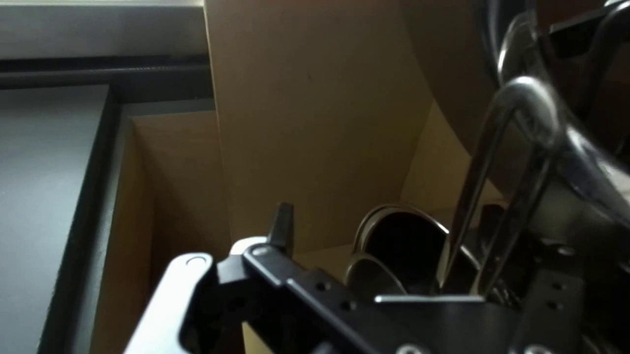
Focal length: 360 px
(1) Could you work out the distance between pixel (217, 299) and pixel (325, 43) in mm?
Solution: 210 mm
(2) Is pixel (141, 47) less than 200 mm away from where the picture was taken? True or false?
Solution: false
(3) Pixel (101, 169) or pixel (356, 50): which one is farther away from the camera?
Solution: pixel (356, 50)
(4) I'm wondering how far pixel (348, 182) is from pixel (356, 50). Use mm.
Solution: 141 mm
(5) Relative to the camera, is pixel (348, 182) farther off than pixel (325, 43)? True or false?
Solution: true
(6) how far away is pixel (371, 40) from the camera in this shot
Use mm.
Solution: 274 mm
